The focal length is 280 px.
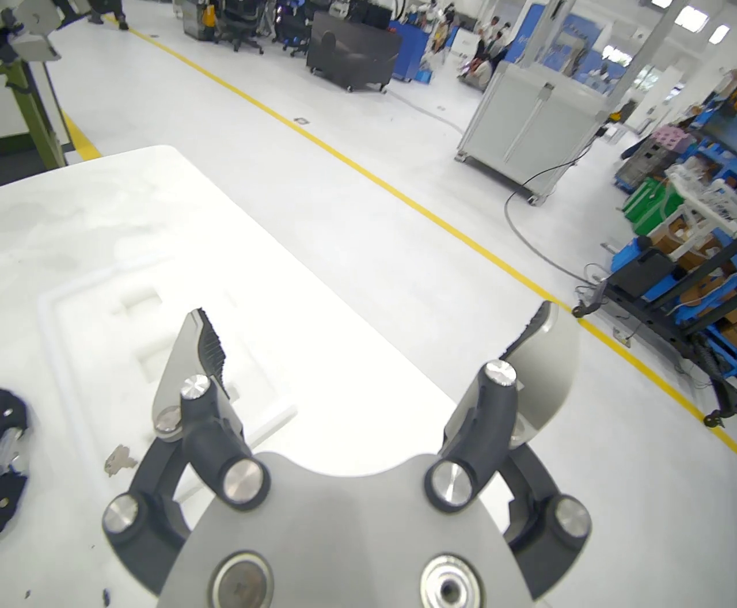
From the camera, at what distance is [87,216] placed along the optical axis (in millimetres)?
456

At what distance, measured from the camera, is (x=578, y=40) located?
2.071 metres

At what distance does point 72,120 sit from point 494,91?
121.82 inches

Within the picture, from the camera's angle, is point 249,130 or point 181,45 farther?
point 181,45

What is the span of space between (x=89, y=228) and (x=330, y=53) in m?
3.168

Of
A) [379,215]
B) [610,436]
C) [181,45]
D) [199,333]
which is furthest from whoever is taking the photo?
[181,45]

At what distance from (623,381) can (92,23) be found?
6071 millimetres

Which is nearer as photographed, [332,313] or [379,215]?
[332,313]

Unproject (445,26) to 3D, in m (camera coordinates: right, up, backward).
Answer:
(1.497, 4.487, -4.295)

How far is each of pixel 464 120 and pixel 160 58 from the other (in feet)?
11.568

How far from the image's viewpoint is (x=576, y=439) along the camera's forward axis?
1.106 m

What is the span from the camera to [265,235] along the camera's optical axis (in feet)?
1.749

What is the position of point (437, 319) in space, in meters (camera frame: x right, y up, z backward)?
(0.386, -0.125, -1.318)

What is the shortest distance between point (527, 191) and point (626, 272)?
1.391 m

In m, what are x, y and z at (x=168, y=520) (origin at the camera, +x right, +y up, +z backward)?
(-0.048, -0.059, -0.067)

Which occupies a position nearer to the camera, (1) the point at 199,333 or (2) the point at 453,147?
(1) the point at 199,333

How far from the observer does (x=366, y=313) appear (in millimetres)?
1230

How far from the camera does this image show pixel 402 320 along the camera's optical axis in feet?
4.127

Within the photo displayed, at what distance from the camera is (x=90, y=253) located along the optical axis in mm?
416

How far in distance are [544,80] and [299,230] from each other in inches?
91.39

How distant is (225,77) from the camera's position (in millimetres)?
2483

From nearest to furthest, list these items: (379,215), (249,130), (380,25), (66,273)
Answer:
(66,273) < (379,215) < (249,130) < (380,25)

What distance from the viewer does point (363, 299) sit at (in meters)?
1.278
